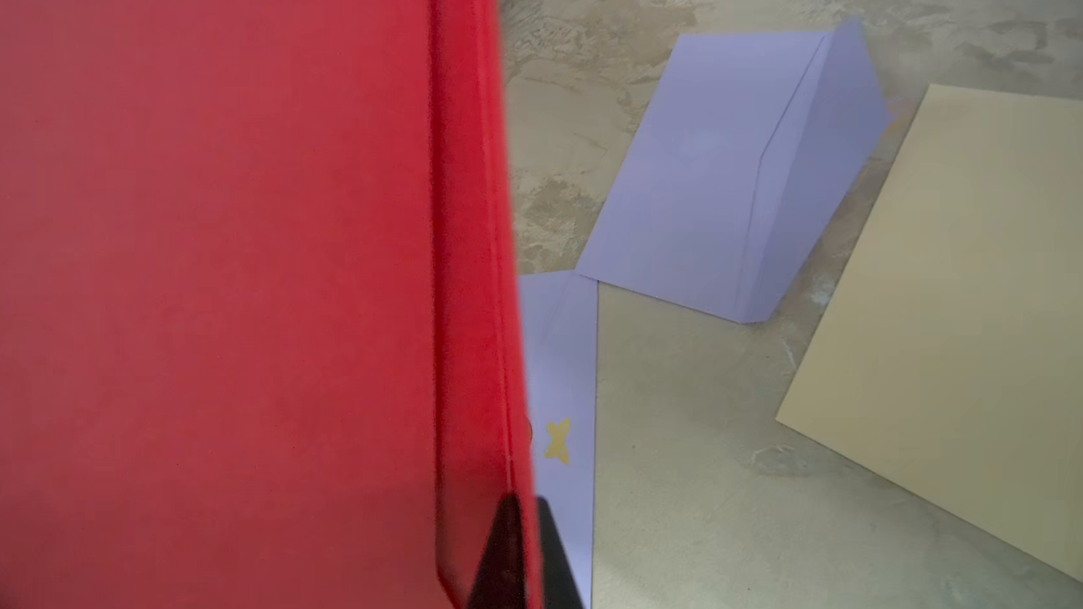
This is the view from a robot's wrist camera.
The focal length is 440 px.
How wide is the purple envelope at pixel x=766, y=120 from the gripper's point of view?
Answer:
148mm or so.
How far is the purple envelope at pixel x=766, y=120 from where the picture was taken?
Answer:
Maybe 306mm.
